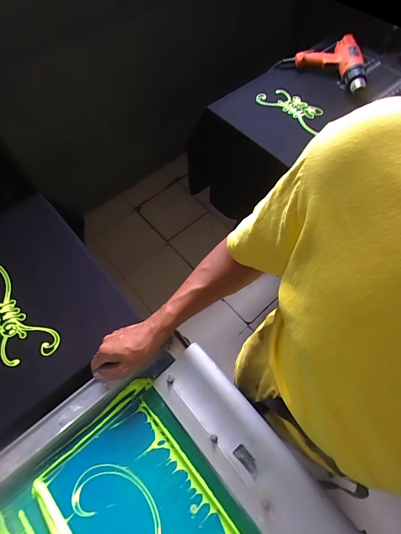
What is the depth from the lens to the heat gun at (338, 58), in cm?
91.2
